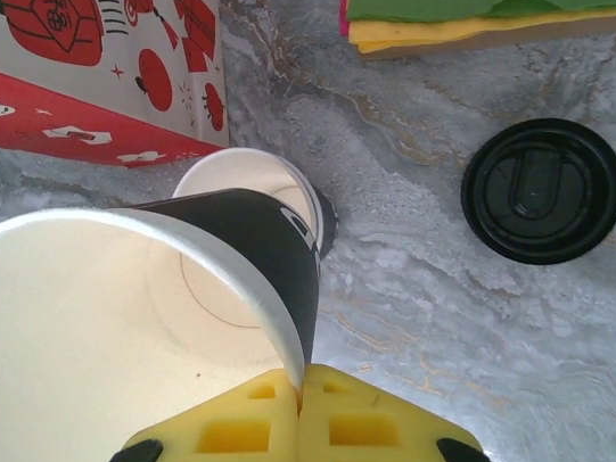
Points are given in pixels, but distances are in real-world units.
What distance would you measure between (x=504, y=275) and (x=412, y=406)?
0.278 meters

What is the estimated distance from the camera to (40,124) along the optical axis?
24.6 centimetres

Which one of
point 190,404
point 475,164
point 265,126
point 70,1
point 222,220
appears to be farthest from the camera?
point 265,126

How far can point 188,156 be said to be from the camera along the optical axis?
1.204 ft

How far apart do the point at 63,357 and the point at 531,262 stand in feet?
0.865

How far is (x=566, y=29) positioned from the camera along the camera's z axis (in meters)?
0.281

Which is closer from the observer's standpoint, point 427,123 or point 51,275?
point 51,275

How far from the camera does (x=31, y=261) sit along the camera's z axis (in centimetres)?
10.4

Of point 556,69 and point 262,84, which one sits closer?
point 556,69

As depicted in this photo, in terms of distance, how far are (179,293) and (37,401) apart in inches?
2.14

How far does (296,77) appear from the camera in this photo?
1.194ft

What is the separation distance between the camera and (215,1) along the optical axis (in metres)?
0.379

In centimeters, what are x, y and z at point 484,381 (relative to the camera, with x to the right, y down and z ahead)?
(12.9, 11.0, 32.9)

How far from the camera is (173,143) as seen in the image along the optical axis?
31.5 cm

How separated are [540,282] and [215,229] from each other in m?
0.291

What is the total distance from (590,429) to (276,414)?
12.95 inches

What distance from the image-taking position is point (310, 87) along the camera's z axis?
36.1 cm

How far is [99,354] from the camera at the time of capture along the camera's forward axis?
5.22 inches

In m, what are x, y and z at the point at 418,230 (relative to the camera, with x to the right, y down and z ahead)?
(0.083, -0.001, 0.339)

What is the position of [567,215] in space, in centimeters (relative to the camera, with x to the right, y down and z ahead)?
(16.9, -1.0, 29.3)

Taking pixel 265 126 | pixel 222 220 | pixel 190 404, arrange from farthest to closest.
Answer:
pixel 265 126 → pixel 190 404 → pixel 222 220

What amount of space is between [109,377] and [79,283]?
31 mm

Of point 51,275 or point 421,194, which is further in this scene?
point 421,194
